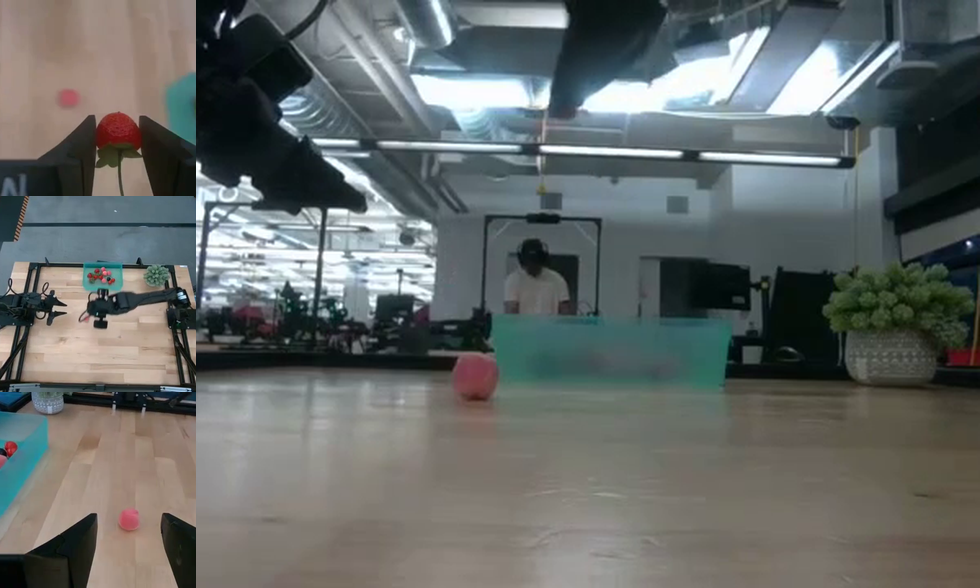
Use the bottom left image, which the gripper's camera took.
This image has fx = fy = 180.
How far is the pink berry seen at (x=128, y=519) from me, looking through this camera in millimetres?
258
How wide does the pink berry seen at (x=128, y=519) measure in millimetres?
30
